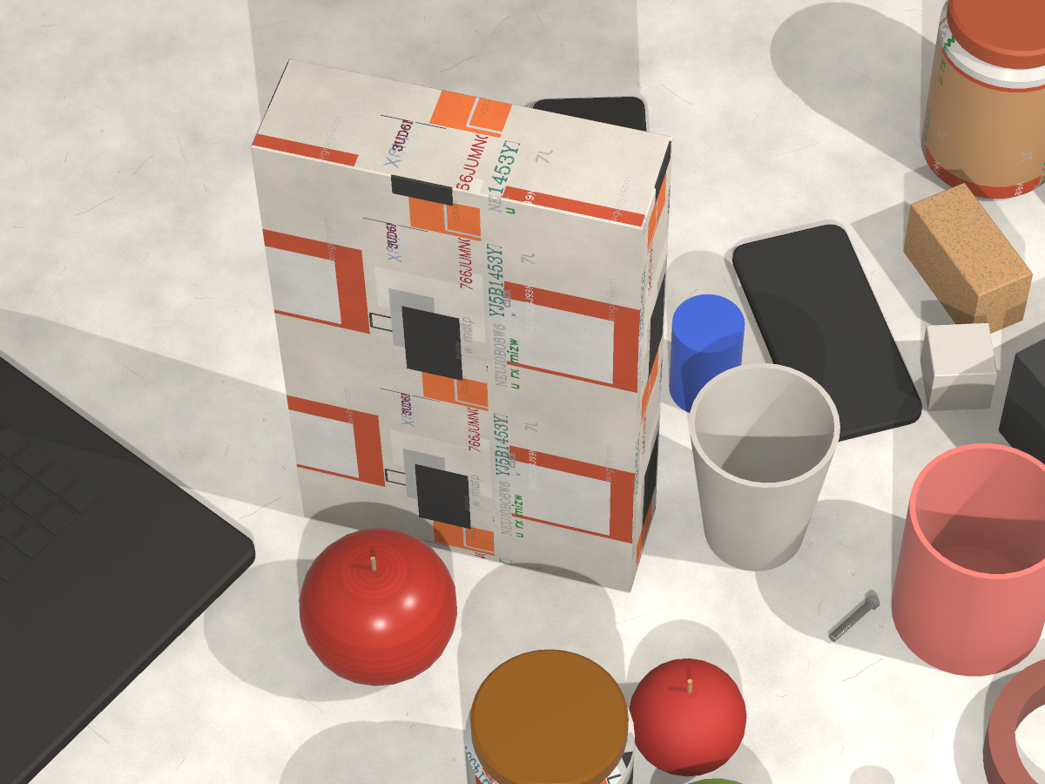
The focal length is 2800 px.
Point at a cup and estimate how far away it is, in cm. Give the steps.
Position in the image: (760, 446)
Endpoints: (692, 442), (820, 488)
Span in pixels = sqrt((820 - 692)**2 + (488 - 442)**2) = 136 px
Real span ~ 7.2 cm
Distance = focal length * real span / span in pixels = 2800 * 7.2 / 136 = 148.2 cm
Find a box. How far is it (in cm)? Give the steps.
Position in the image: (967, 260)
Endpoints: (922, 199), (1012, 323)
Span in pixels = sqrt((1012 - 922)**2 + (323 - 199)**2) = 153 px
Real span ~ 8.9 cm
Distance = focal length * real span / span in pixels = 2800 * 8.9 / 153 = 162.9 cm
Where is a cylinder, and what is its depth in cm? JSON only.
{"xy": [703, 345], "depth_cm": 154.4}
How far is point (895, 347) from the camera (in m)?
1.608
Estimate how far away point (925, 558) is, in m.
1.429
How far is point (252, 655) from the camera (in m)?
1.506
